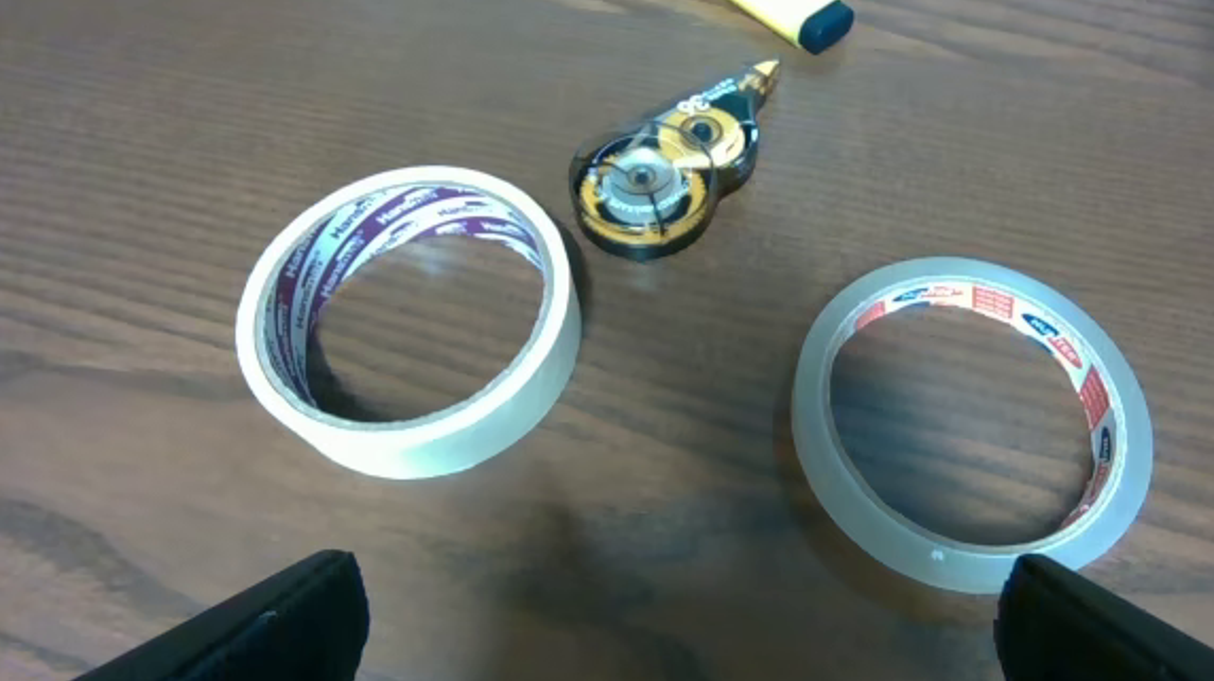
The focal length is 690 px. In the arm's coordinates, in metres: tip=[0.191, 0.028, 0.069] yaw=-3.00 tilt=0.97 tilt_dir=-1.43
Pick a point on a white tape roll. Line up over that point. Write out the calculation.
White tape roll: pixel (427, 200)
Spot straight below the gripper: (672, 651)
Offset right in the picture ≈ -0.077 m
Offset up in the picture ≈ 0.126 m
Picture right, in the arm's axes = (cos(yaw), sin(yaw)) = (cos(-3.00), sin(-3.00)) = (-0.990, -0.141)
Picture up, in the arm's axes = (-sin(yaw), cos(yaw)) = (0.141, -0.990)
Move = offset right × picture right + offset up × picture up = -0.077 × (-0.990, -0.141) + 0.126 × (0.141, -0.990) = (0.094, -0.114) m
Target = tip + move = (0.191, 0.028) + (0.094, -0.114) = (0.285, -0.086) m
Length of the move = √(0.094² + (-0.114)²) = 0.148 m
Lined up already (within 0.02 m)? 0.148 ≥ 0.02, so no
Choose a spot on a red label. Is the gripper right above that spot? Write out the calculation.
Red label: pixel (1091, 389)
Spot straight below the gripper: (672, 651)
Offset right in the picture ≈ 0.117 m
Offset up in the picture ≈ 0.066 m
Picture right, in the arm's axes = (cos(yaw), sin(yaw)) = (cos(-3.00), sin(-3.00)) = (-0.990, -0.141)
Picture up, in the arm's axes = (-sin(yaw), cos(yaw)) = (0.141, -0.990)
Move = offset right × picture right + offset up × picture up = 0.117 × (-0.990, -0.141) + 0.066 × (0.141, -0.990) = (-0.107, -0.082) m
Target = tip + move = (0.191, 0.028) + (-0.107, -0.082) = (0.084, -0.054) m
Length of the move = √((-0.107)² + (-0.082)²) = 0.135 m
Lined up (within 0.02 m)? 0.135 ≥ 0.02, so no
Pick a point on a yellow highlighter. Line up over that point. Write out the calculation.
Yellow highlighter: pixel (824, 24)
Spot straight below the gripper: (672, 651)
Offset right in the picture ≈ 0.056 m
Offset up in the picture ≈ 0.217 m
Picture right, in the arm's axes = (cos(yaw), sin(yaw)) = (cos(-3.00), sin(-3.00)) = (-0.990, -0.141)
Picture up, in the arm's axes = (-sin(yaw), cos(yaw)) = (0.141, -0.990)
Move = offset right × picture right + offset up × picture up = 0.056 × (-0.990, -0.141) + 0.217 × (0.141, -0.990) = (-0.025, -0.223) m
Target = tip + move = (0.191, 0.028) + (-0.025, -0.223) = (0.166, -0.195) m
Length of the move = √((-0.025)² + (-0.223)²) = 0.224 m
Lined up already (within 0.02 m)? 0.224 ≥ 0.02, so no
